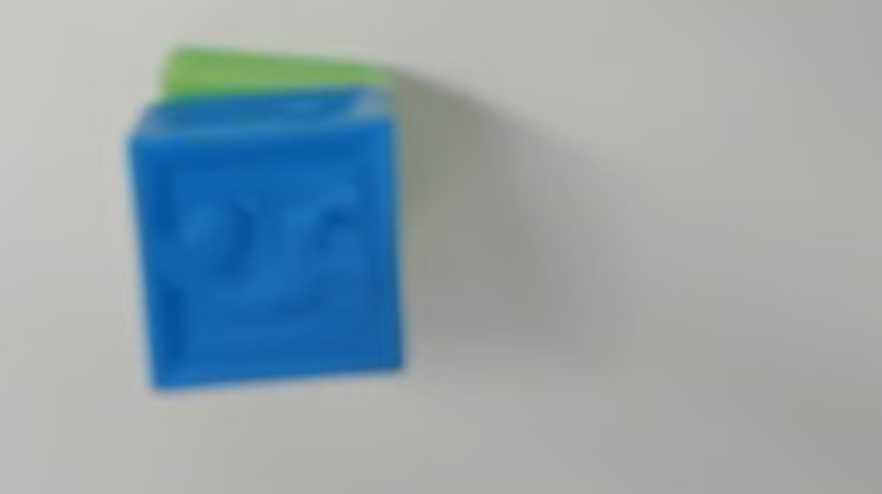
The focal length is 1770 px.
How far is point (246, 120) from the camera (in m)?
0.37
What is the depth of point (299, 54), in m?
0.45
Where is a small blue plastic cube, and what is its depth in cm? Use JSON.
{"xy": [267, 194], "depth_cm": 36.2}
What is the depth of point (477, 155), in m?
0.46
